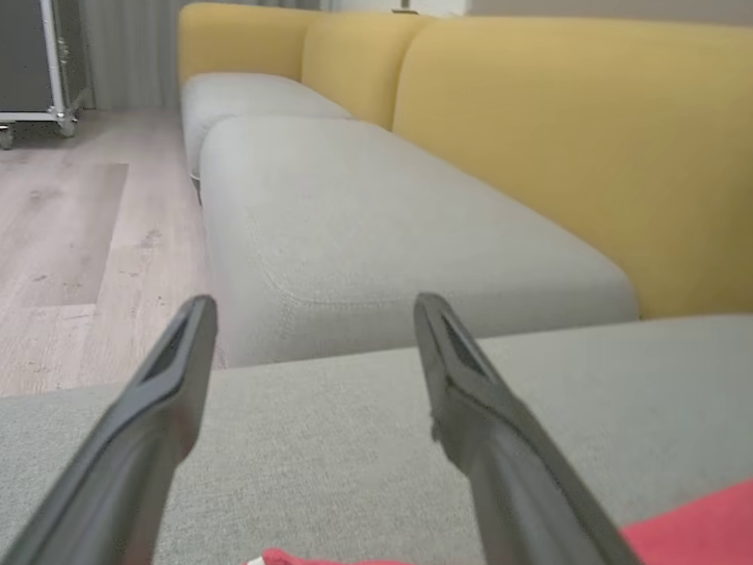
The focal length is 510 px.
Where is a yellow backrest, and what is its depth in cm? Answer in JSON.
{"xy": [693, 139], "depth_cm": 69.1}
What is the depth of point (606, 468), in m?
0.320
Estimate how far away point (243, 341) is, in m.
0.659
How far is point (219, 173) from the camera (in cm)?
110.9
